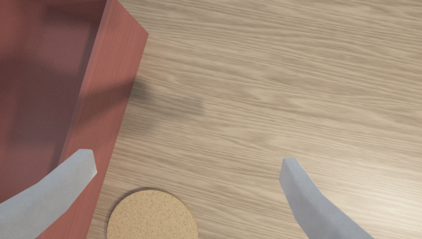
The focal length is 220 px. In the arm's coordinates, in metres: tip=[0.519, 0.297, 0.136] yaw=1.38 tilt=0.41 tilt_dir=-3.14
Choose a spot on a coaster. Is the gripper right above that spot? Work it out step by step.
Coaster: pixel (152, 217)
Spot straight below the gripper: (205, 144)
Offset right in the image: about -0.046 m
Offset up in the image: about -0.070 m
Image right, in the arm's axes = (cos(yaw), sin(yaw)) = (cos(1.38), sin(1.38)) = (0.190, 0.982)
Image up, in the arm's axes = (-sin(yaw), cos(yaw)) = (-0.982, 0.190)
Move = offset right * image right + offset up * image up = -0.046 * (0.190, 0.982) + (-0.070) * (-0.982, 0.190) = (0.060, -0.058) m
Goal = tip + move = (0.519, 0.297) + (0.060, -0.058) = (0.579, 0.239) m
Length of the move = sqrt(0.060^2 + (-0.058)^2) = 0.083 m
Lined up (within 0.02 m)? 0.083 >= 0.02, so no
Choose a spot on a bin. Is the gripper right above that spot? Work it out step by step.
Bin: pixel (51, 90)
Spot straight below the gripper: (205, 144)
Offset right in the image: about -0.149 m
Offset up in the image: about 0.045 m
Image right, in the arm's axes = (cos(yaw), sin(yaw)) = (cos(1.38), sin(1.38)) = (0.190, 0.982)
Image up, in the arm's axes = (-sin(yaw), cos(yaw)) = (-0.982, 0.190)
Move = offset right * image right + offset up * image up = -0.149 * (0.190, 0.982) + 0.045 * (-0.982, 0.190) = (-0.072, -0.138) m
Goal = tip + move = (0.519, 0.297) + (-0.072, -0.138) = (0.447, 0.159) m
Length of the move = sqrt((-0.072)^2 + (-0.138)^2) = 0.156 m
Lined up (within 0.02 m)? 0.156 >= 0.02, so no
